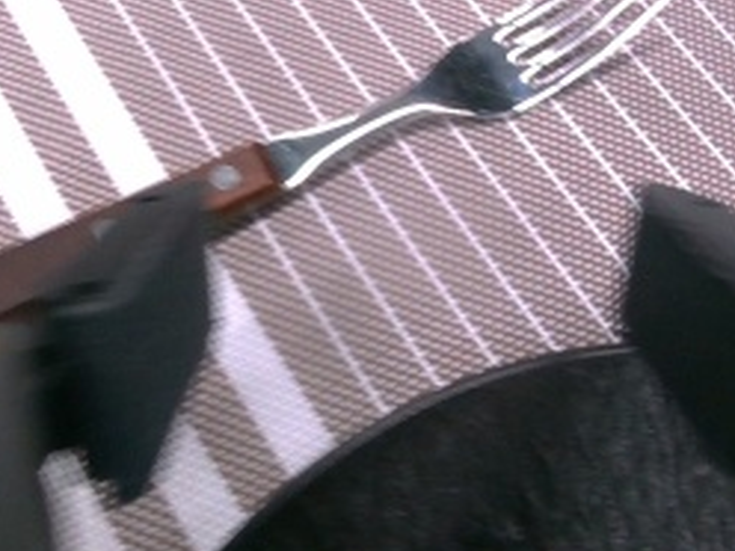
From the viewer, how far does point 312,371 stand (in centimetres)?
13.2

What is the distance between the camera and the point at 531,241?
144 millimetres

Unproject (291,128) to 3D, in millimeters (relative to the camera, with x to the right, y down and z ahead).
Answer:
(-18, -34, 150)

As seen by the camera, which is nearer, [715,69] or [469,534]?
[469,534]

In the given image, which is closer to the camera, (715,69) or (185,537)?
(185,537)

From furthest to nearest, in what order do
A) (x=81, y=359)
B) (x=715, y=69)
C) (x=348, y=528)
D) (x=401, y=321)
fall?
(x=715, y=69) > (x=401, y=321) > (x=348, y=528) > (x=81, y=359)

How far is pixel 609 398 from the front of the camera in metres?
0.114

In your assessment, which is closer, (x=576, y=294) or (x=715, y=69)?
(x=576, y=294)

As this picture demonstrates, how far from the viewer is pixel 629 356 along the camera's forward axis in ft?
0.376

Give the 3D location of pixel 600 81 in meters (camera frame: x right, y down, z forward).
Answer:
(0.058, -0.048, 0.158)

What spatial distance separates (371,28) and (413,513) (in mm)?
114

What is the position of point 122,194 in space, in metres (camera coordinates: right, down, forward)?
(-0.054, -0.018, 0.142)

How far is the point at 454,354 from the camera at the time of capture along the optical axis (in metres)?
0.135

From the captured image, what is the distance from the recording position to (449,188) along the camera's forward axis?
147mm

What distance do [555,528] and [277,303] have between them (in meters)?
0.070

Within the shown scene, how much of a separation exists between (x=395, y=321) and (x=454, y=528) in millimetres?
44

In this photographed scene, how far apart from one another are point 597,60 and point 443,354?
3.36 inches

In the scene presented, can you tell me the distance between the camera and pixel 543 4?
16.4 cm

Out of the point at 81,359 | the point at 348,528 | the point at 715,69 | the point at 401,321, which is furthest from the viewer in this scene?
the point at 715,69

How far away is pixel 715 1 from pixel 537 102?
6.0 cm

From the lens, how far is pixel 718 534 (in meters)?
0.117

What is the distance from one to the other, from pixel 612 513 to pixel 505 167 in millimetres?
78

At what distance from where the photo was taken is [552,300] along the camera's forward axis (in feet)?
0.459
